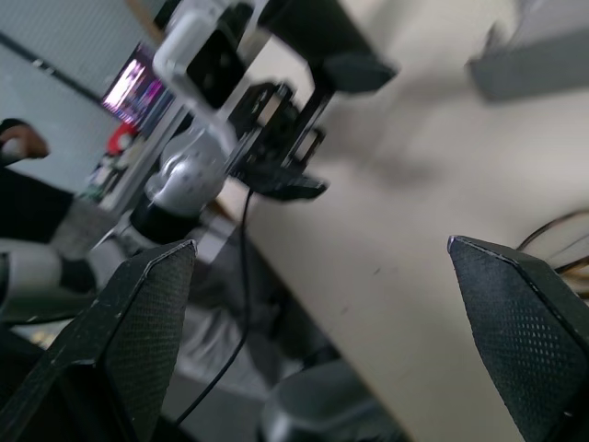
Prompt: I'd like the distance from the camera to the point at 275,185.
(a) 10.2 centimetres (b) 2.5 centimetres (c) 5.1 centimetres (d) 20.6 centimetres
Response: d

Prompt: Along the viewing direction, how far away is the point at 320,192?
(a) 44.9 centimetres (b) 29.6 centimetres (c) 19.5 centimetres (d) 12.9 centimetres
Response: c

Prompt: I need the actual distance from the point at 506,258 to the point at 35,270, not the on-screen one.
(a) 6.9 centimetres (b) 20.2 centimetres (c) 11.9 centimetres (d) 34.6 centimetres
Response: d

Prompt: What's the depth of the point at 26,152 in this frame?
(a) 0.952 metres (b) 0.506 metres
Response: a

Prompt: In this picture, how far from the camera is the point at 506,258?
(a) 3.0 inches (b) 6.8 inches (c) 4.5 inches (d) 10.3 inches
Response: a

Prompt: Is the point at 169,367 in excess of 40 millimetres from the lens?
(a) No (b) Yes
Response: b

